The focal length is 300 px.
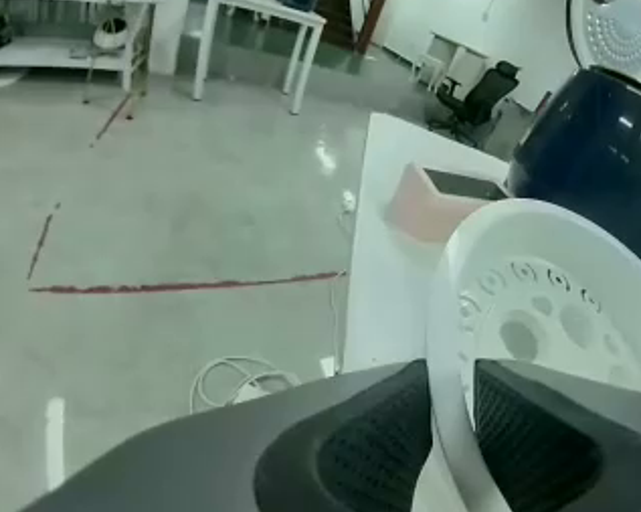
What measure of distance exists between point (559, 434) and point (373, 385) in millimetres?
56

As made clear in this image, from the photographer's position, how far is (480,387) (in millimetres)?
95

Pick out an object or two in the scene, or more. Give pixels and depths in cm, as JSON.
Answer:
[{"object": "steamer tray", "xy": [563, 300], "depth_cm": 14.1}]

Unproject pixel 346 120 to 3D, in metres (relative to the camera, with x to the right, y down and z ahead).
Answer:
(0.173, -1.173, 2.560)

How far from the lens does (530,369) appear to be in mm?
85

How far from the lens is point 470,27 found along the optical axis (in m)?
3.13

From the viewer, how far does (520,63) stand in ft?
8.50

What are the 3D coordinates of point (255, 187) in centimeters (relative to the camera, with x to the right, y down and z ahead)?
(-32.9, -33.1, 158.0)

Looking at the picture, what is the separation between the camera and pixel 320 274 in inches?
49.51

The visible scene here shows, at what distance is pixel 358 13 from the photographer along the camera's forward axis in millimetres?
4133

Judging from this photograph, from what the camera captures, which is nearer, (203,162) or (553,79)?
(203,162)

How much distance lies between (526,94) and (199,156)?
331.7 centimetres

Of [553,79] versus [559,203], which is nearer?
[559,203]

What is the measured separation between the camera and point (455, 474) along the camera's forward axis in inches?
3.65

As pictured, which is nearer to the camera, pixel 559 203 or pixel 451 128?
pixel 559 203

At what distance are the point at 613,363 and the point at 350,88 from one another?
3.38 m

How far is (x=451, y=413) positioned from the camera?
0.328 feet

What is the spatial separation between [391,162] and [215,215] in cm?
113.5
